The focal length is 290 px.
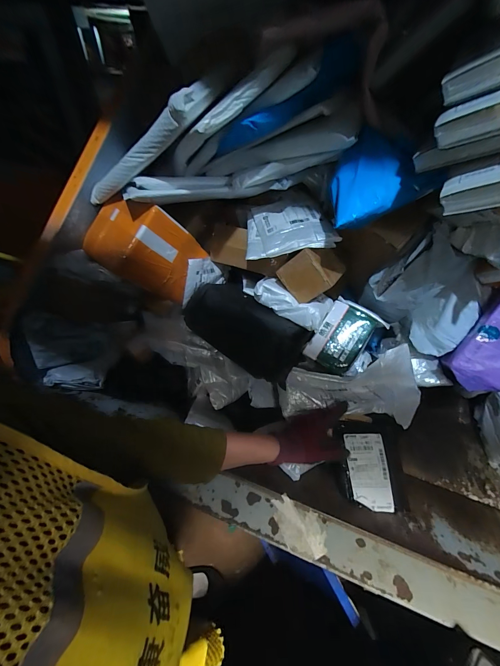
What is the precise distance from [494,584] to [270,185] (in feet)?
2.476

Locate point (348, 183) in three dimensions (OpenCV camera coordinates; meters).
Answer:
(0.164, -0.251, 0.483)

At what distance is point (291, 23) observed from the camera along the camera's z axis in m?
0.381

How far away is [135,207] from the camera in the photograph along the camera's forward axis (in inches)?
22.04

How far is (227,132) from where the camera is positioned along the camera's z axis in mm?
477

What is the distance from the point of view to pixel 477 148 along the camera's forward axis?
361 mm

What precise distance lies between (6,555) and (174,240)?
1.838 feet

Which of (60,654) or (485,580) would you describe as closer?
(60,654)

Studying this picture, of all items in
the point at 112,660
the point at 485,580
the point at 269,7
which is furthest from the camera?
the point at 269,7

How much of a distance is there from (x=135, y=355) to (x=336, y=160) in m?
0.595

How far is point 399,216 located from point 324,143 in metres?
0.211

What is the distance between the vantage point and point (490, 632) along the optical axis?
38.8cm

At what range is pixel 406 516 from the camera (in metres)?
0.494

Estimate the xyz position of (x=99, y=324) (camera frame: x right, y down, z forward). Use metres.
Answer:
(-0.324, -0.018, 0.622)

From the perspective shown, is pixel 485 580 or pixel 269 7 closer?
pixel 485 580

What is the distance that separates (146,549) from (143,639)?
0.057 metres

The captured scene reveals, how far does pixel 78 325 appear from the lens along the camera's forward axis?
0.588m

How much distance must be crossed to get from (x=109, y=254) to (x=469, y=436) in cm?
89.6

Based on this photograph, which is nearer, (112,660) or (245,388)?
(112,660)

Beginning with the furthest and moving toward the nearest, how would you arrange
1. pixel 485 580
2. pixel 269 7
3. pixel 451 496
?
1. pixel 451 496
2. pixel 269 7
3. pixel 485 580

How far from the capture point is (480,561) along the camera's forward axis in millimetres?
449

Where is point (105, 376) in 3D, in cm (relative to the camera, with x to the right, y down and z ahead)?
(-30.9, 9.3, 61.7)

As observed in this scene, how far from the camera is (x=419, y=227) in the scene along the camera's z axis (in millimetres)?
574
